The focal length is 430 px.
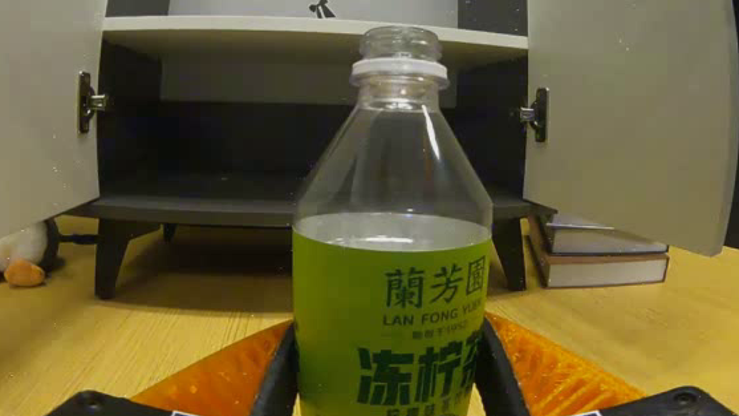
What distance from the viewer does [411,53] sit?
0.367 ft

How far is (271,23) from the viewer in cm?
33.9

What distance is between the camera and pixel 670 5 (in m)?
0.208

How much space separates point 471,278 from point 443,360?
0.028 m

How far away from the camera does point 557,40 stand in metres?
0.348

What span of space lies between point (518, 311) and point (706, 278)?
0.291 metres

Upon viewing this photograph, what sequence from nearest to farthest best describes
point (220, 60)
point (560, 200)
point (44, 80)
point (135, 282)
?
point (44, 80) < point (560, 200) < point (135, 282) < point (220, 60)

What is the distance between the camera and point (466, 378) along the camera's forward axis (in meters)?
0.120

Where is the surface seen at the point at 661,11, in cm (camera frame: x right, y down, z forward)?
(20.9, -14.8, 21.8)

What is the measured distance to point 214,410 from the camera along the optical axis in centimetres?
9.2

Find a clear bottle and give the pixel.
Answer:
[392,274]

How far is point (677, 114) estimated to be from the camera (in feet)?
0.746

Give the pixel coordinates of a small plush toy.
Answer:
[7,261]

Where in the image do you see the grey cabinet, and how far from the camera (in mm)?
(325, 21), 348 mm

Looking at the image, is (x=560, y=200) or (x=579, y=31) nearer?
(x=579, y=31)

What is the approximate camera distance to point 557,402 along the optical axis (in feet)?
0.292

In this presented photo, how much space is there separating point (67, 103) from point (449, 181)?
32.2cm

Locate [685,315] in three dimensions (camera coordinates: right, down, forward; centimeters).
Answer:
(33.4, 15.3, 35.6)

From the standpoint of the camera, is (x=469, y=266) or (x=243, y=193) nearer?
(x=469, y=266)

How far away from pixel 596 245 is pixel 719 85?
12.33 inches
